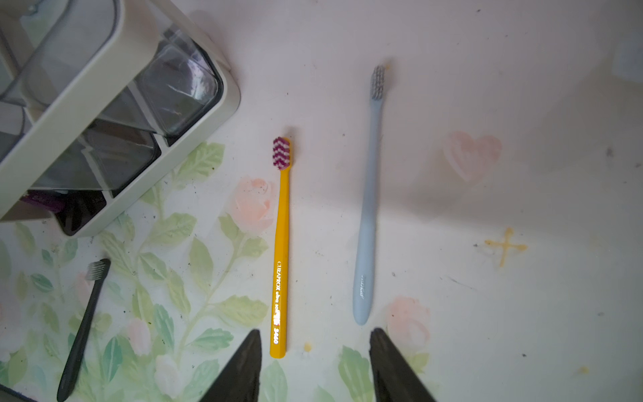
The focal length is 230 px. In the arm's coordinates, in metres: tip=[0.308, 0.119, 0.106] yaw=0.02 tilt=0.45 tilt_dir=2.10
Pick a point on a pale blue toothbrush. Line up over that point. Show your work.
Pale blue toothbrush: at (365, 263)
Going straight down, the gripper lands at: (343, 265)
Gap right in the image ~ 0.018 m
Gap up in the image ~ 0.004 m
Image right, in the arm's axes = (cos(yaw), sin(yaw)) = (cos(0.02), sin(0.02)) = (1.000, 0.020)
Image up, in the arm's axes = (-sin(yaw), cos(yaw)) = (-0.020, 1.000)
Move = gap right * image right + gap up * image up = 0.018 * (1.000, 0.020) + 0.004 * (-0.020, 1.000) = (0.018, 0.004) m
New position = tip + move = (0.308, 0.119) + (0.018, 0.004) = (0.326, 0.123) m
Distance to move = sqrt(0.018**2 + 0.004**2) = 0.018 m
Lined up to begin with (within 0.02 m)? 0.018 < 0.02, so yes
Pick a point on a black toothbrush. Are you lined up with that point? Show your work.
Black toothbrush: at (99, 268)
Going straight down, the gripper lands at: (343, 265)
Gap right in the image ~ -0.265 m
Gap up in the image ~ -0.023 m
Image right, in the arm's axes = (cos(yaw), sin(yaw)) = (cos(0.02), sin(0.02)) = (1.000, 0.020)
Image up, in the arm's axes = (-sin(yaw), cos(yaw)) = (-0.020, 1.000)
Move = gap right * image right + gap up * image up = -0.265 * (1.000, 0.020) + (-0.023) * (-0.020, 1.000) = (-0.265, -0.028) m
New position = tip + move = (0.308, 0.119) + (-0.265, -0.028) = (0.043, 0.091) m
Distance to move = sqrt((-0.265)**2 + (-0.028)**2) = 0.266 m
Lined up (within 0.02 m)? 0.266 >= 0.02, so no
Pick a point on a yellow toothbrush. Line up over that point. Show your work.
Yellow toothbrush: at (282, 158)
Going straight down, the gripper lands at: (343, 265)
Gap right in the image ~ -0.048 m
Gap up in the image ~ 0.082 m
Image right, in the arm's axes = (cos(yaw), sin(yaw)) = (cos(0.02), sin(0.02)) = (1.000, 0.020)
Image up, in the arm's axes = (-sin(yaw), cos(yaw)) = (-0.020, 1.000)
Move = gap right * image right + gap up * image up = -0.048 * (1.000, 0.020) + 0.082 * (-0.020, 1.000) = (-0.050, 0.081) m
New position = tip + move = (0.308, 0.119) + (-0.050, 0.081) = (0.258, 0.200) m
Distance to move = sqrt((-0.050)**2 + 0.081**2) = 0.095 m
Lined up to begin with (within 0.02 m)? 0.095 >= 0.02, so no
